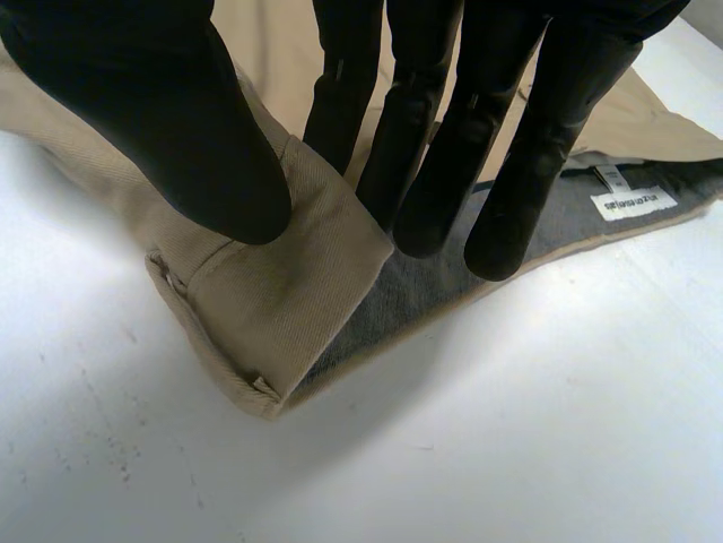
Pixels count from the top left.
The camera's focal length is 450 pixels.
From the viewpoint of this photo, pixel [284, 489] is 119 mm away.
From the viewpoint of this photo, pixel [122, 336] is 127 mm away.
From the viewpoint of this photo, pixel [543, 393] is 163 mm away.
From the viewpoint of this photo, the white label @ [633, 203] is 250 mm away.
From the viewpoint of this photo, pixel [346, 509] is 121 mm away.
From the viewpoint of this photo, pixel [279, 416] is 128 mm away.
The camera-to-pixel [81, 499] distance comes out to 105 mm.
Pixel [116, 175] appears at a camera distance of 136 mm.
